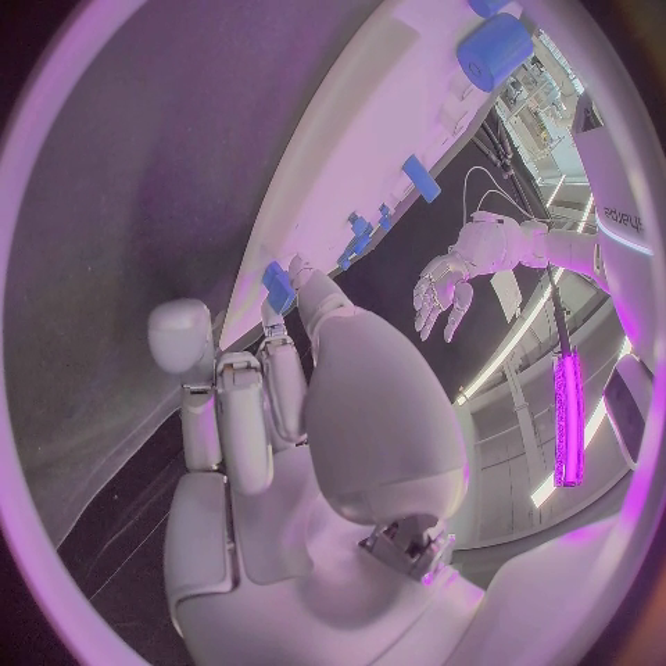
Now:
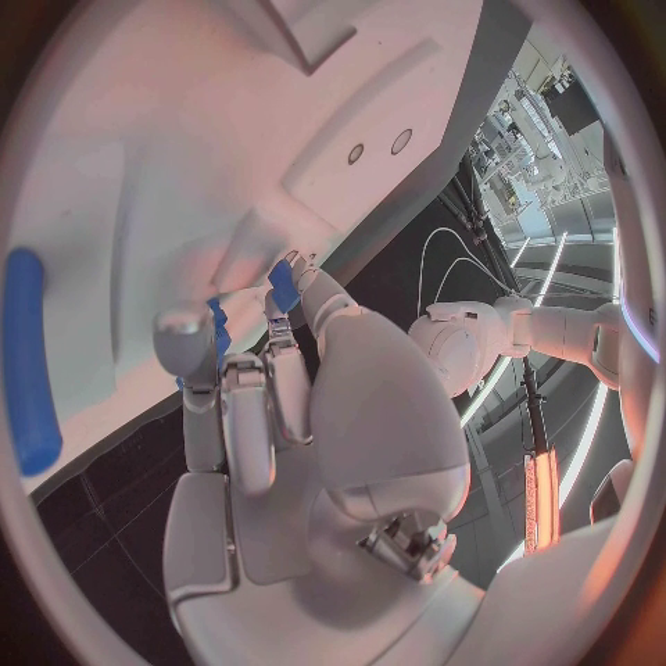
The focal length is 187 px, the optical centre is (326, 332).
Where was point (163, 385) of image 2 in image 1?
[333, 258]
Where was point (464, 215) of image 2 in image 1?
[493, 154]
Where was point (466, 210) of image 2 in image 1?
[495, 149]
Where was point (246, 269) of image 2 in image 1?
[399, 186]
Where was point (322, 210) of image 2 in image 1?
[427, 162]
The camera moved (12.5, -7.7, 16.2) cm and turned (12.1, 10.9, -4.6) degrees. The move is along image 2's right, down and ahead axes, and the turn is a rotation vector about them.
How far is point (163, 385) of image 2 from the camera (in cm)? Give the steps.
In image 1: (333, 258)
Lens distortion: too large to triangulate
Depth ≈ 14.5 cm
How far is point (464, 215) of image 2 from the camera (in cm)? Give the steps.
In image 1: (493, 154)
Lens distortion: too large to triangulate
Depth ≈ 50.1 cm
